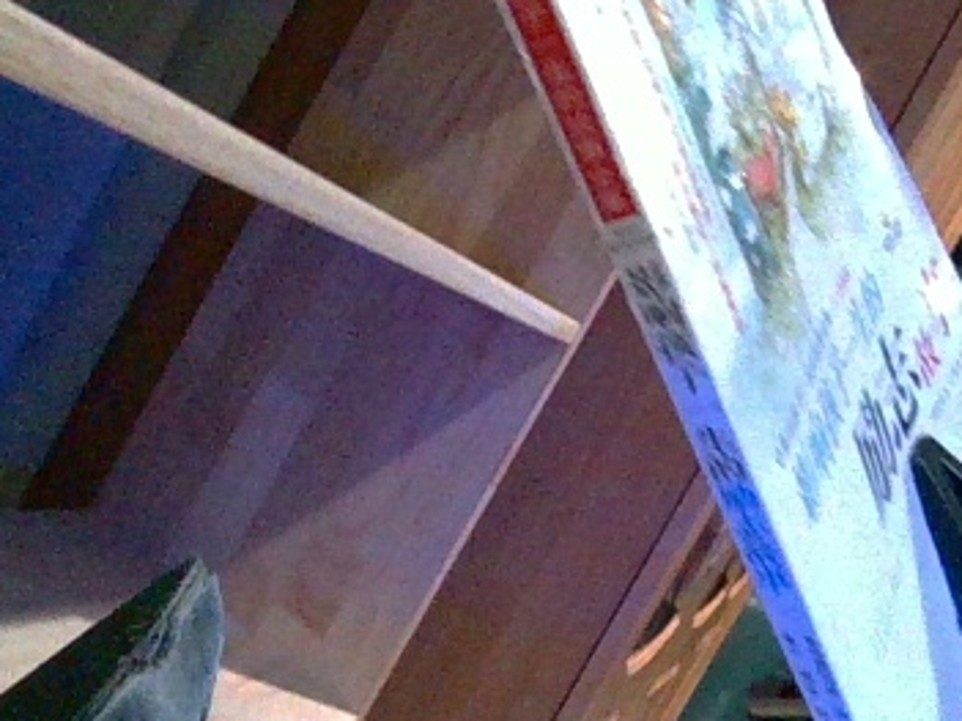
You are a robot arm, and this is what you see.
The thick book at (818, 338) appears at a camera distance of 0.223m.
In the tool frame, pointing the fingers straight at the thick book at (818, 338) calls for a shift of 0.045m right and 0.035m down.
